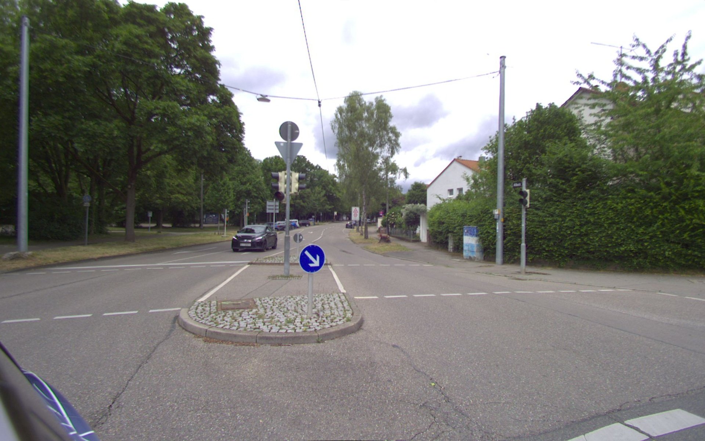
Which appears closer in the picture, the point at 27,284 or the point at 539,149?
the point at 27,284

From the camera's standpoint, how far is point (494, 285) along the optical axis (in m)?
10.7

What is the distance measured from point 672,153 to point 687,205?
201 cm

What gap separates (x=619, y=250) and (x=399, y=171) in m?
23.3

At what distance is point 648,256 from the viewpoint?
1283 centimetres

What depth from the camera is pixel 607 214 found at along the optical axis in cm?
1323

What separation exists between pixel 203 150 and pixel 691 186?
19.8 m

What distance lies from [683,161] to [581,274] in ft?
15.7

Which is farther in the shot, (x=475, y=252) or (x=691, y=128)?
(x=475, y=252)

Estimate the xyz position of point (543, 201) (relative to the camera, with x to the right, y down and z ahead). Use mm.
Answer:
(7984, -698, 14903)

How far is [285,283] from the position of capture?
1016 centimetres

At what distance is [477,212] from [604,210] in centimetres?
559

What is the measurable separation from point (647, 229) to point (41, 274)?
21.1 meters

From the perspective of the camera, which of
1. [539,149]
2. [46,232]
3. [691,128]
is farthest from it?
[46,232]

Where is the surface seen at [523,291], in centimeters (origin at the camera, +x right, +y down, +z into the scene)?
(461, 182, 958)

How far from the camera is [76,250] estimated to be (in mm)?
21184

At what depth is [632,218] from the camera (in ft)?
41.9

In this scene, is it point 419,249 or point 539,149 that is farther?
point 419,249

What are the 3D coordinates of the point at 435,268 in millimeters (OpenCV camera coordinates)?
(3863, 2088, 16021)

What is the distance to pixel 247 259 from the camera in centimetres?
1811

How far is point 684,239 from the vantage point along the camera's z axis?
12173 millimetres

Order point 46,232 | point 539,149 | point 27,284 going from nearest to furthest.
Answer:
point 27,284 → point 539,149 → point 46,232

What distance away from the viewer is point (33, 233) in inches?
936
